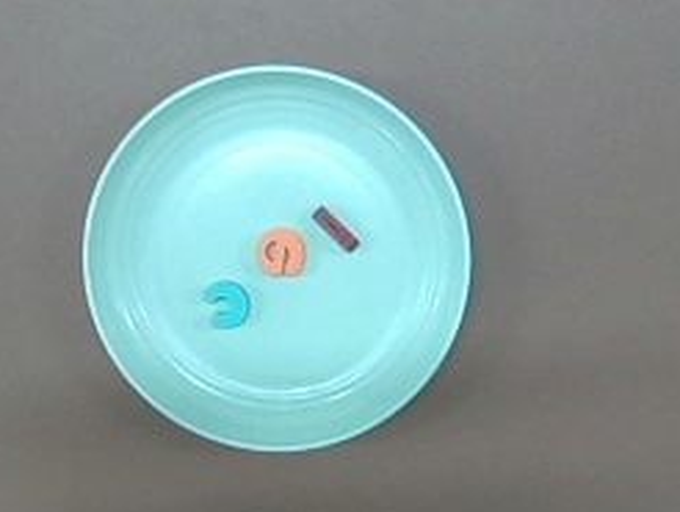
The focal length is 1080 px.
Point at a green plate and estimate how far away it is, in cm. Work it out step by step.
Pixel: (247, 153)
Edges: (84, 258), (468, 258)
Size in the image = 468 - 84 = 384 px
Real size ≈ 19.6 cm
Distance = focal length * real size / size in the image = 1080 * 19.6 / 384 = 55.1 cm
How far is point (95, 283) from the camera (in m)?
0.548
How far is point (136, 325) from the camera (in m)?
0.562
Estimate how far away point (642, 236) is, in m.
0.573
